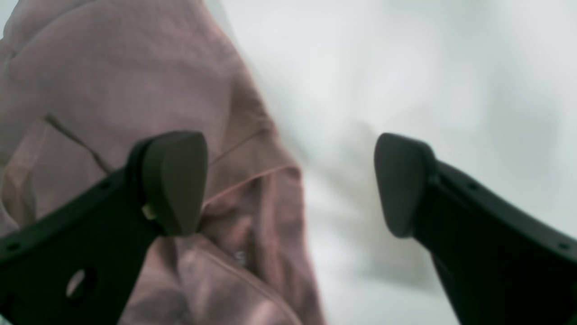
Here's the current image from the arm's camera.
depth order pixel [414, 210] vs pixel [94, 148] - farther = pixel [94, 148]
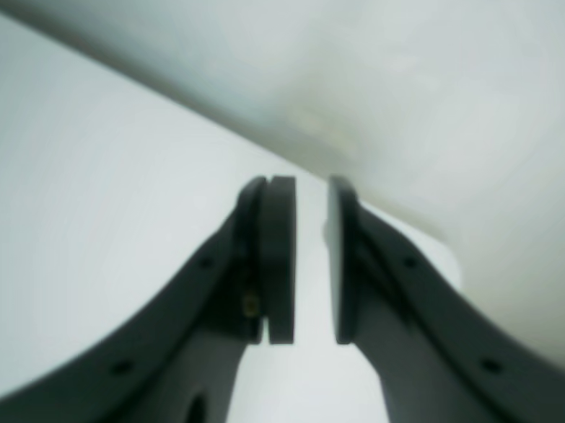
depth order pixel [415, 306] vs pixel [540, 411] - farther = pixel [415, 306]
